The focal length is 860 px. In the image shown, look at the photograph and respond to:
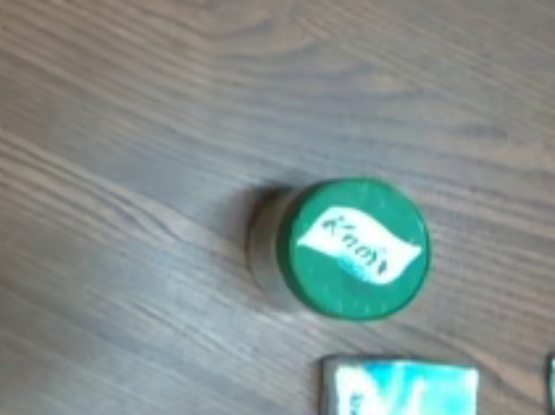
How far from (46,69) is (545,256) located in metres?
0.30

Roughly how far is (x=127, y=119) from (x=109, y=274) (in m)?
0.09

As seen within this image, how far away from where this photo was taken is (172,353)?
0.47m

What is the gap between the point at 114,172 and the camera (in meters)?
0.46

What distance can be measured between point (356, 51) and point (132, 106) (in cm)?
13.2

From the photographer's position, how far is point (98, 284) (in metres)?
0.46

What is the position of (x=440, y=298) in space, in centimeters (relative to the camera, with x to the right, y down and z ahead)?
(8.6, 4.9, 50.5)

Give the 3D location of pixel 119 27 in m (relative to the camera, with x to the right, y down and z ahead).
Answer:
(-0.088, -0.101, 0.468)

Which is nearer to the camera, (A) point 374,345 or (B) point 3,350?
(B) point 3,350

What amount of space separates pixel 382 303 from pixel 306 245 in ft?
0.14

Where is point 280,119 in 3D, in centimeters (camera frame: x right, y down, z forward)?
(0.0, -4.9, 48.8)

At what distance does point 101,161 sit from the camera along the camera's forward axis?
1.513ft

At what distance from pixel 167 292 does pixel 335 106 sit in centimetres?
14.1

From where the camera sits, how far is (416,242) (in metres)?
0.41

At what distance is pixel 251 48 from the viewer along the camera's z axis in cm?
48.6

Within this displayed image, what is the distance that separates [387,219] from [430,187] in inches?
4.18

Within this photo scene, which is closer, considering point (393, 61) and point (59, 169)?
point (59, 169)

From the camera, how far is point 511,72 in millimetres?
524

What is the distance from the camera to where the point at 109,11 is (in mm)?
467

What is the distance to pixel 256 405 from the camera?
476mm

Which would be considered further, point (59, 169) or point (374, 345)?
point (374, 345)
